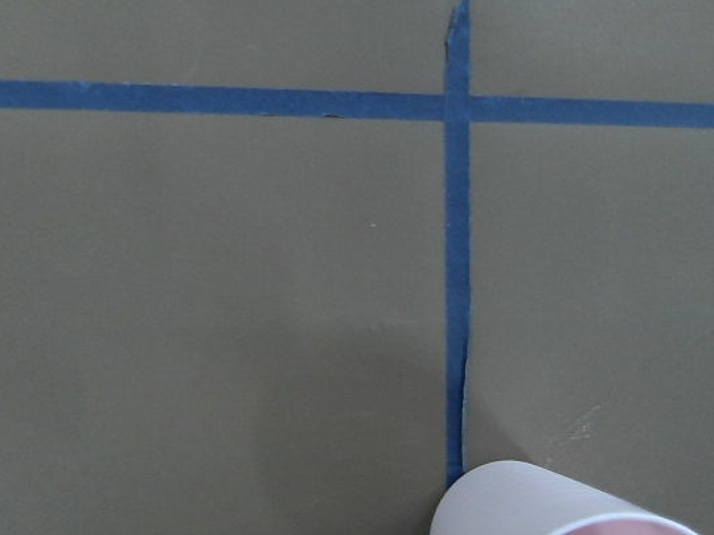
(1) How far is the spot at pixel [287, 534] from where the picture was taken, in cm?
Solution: 22.0 cm
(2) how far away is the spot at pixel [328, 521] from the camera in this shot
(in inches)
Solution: 8.7 in
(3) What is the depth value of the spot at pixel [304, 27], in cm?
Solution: 22.7 cm
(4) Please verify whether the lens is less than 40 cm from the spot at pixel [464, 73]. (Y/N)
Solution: Y
